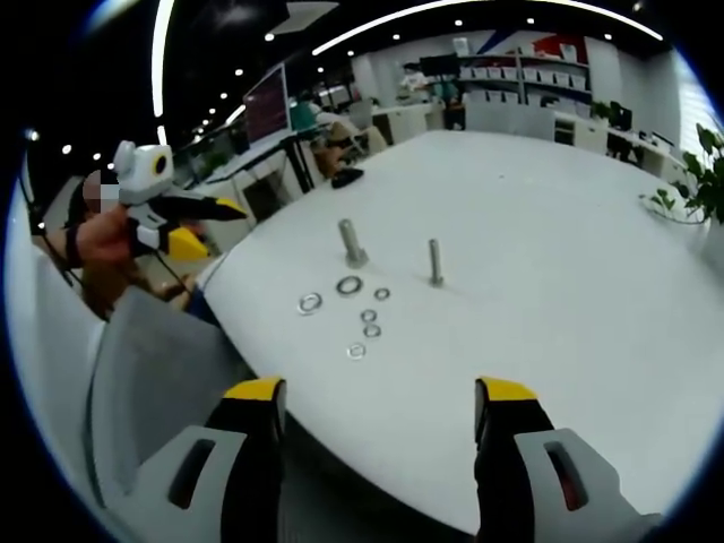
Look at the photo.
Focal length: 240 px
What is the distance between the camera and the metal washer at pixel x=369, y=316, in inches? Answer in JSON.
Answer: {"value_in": 10.6}
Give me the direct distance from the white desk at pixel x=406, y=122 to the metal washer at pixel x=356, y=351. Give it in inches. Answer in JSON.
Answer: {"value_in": 111.9}
